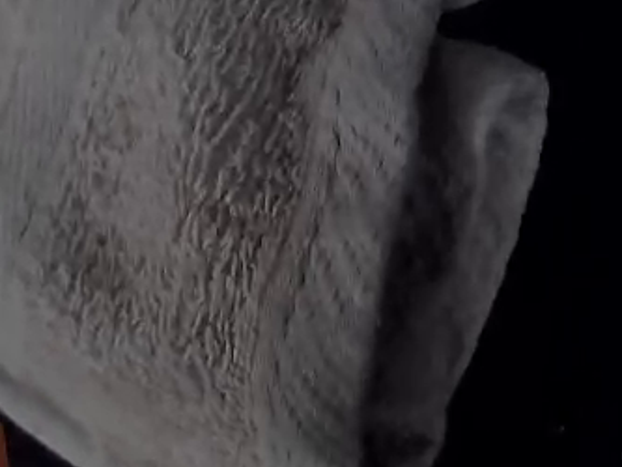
| the point at (x=467, y=191) distance to camera (mm) | 136 |
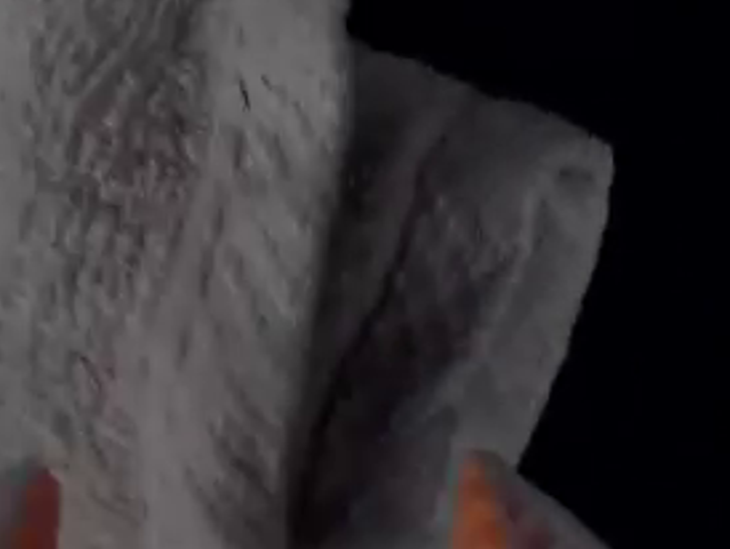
| the point at (x=526, y=158) distance to camera (mm) | 136 |
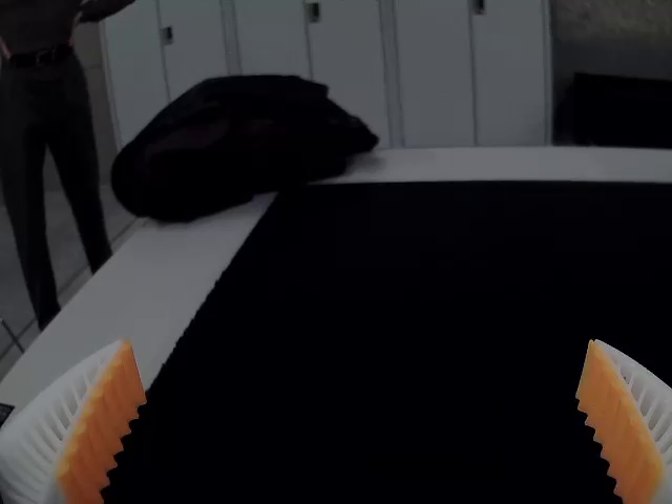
| the point at (x=390, y=69) distance to camera (mm) | 3391 |
